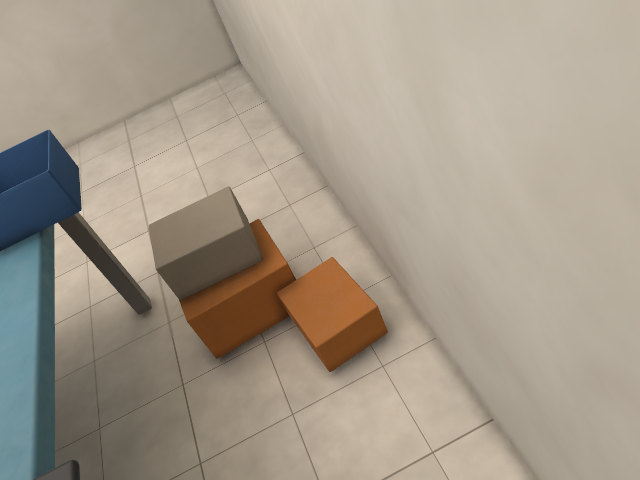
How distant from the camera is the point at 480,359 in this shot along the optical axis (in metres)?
1.290

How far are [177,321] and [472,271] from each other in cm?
135.8

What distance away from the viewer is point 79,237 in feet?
6.207

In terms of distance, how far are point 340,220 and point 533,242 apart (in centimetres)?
150.2

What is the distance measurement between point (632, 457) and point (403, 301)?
1103 millimetres

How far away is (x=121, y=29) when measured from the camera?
3.114m

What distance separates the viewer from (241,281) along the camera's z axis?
1.806 m

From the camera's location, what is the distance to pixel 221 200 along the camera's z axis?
73.42 inches

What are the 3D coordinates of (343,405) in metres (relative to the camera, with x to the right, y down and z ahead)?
(0.068, 0.476, 1.642)

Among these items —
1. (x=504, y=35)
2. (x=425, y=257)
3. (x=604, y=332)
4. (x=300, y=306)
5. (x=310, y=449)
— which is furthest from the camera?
(x=300, y=306)

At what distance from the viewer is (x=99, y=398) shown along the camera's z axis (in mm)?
1949

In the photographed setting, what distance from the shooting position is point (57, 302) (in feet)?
7.841

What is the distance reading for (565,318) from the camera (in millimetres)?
729

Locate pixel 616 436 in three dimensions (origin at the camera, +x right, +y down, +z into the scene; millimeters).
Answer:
(394, 261, 759)

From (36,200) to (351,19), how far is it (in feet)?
2.774

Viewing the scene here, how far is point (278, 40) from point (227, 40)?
1722 mm

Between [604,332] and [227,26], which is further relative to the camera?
[227,26]

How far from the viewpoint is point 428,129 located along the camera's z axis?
2.853 feet

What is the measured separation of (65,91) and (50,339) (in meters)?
2.458

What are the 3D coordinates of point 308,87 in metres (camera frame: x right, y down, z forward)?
(-0.034, -0.448, 1.676)

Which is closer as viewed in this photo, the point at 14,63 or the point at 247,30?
the point at 247,30

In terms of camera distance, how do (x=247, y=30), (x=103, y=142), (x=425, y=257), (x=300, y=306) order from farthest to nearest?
1. (x=103, y=142)
2. (x=247, y=30)
3. (x=300, y=306)
4. (x=425, y=257)

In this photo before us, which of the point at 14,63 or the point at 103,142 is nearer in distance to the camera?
the point at 14,63
